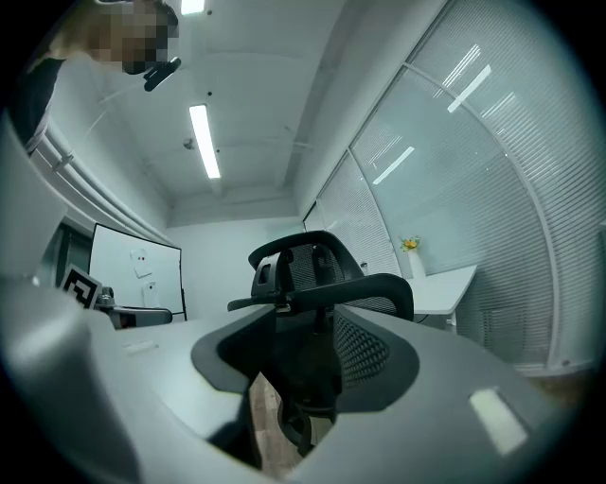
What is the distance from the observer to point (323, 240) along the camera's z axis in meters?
0.338

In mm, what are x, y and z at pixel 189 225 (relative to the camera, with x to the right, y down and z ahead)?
(-2455, -255, 2613)

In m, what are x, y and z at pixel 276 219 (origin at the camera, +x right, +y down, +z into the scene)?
(-0.602, -0.399, 3.208)

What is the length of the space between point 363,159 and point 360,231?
0.791 metres

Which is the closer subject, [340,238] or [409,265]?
[409,265]

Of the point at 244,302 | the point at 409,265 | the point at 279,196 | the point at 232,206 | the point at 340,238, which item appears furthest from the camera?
the point at 279,196

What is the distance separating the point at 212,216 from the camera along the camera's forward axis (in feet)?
9.270

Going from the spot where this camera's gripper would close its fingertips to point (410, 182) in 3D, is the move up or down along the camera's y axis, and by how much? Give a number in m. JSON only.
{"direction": "up", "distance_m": 0.477}

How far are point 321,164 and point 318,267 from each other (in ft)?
7.323

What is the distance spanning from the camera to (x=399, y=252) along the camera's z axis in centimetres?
109.8

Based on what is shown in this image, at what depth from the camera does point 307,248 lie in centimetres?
35.2

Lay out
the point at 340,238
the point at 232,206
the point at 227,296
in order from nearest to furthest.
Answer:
the point at 340,238 < the point at 227,296 < the point at 232,206

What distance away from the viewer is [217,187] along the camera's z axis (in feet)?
9.044

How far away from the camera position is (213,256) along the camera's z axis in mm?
2559

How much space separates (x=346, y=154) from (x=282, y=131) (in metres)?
1.287

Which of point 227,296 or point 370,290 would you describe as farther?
point 227,296

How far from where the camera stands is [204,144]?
1409 millimetres

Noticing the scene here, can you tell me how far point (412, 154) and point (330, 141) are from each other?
1.308m

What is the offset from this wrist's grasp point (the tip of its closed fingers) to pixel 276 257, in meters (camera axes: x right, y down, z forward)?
(-0.052, -0.008, 0.207)

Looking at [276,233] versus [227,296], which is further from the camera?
[276,233]

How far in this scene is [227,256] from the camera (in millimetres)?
2641

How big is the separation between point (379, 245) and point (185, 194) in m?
3.926

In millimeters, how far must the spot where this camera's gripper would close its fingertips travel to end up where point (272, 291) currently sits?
168

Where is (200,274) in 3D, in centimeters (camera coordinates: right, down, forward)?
(-199.5, 72.6, 237.2)

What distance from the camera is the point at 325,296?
24.5 centimetres

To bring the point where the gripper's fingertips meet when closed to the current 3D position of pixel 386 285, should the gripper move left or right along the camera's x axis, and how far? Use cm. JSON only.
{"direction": "right", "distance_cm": 15.5}

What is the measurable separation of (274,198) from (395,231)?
288.5 cm
